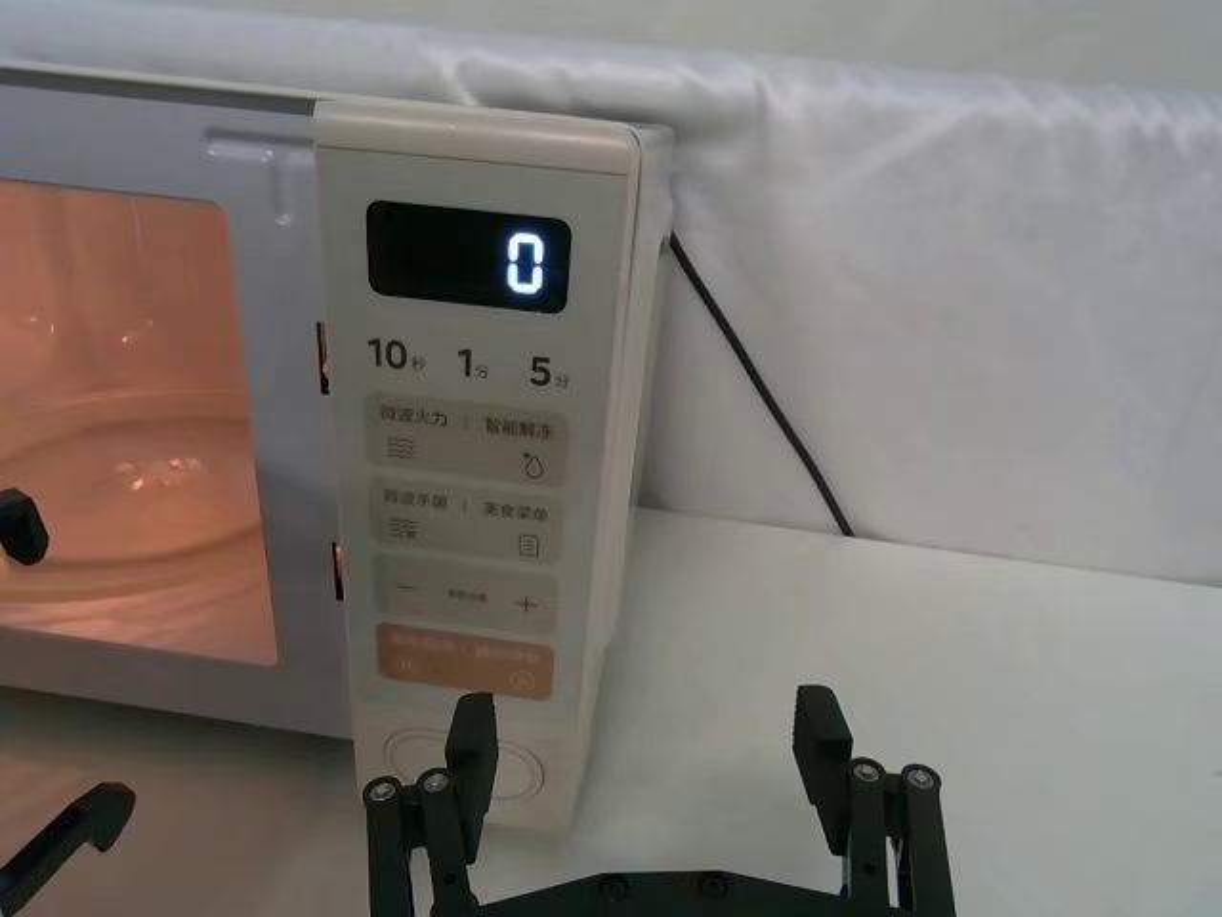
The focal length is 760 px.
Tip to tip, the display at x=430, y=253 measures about 0.05m.
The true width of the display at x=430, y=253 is 0.02m.
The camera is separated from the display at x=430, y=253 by 0.19m.
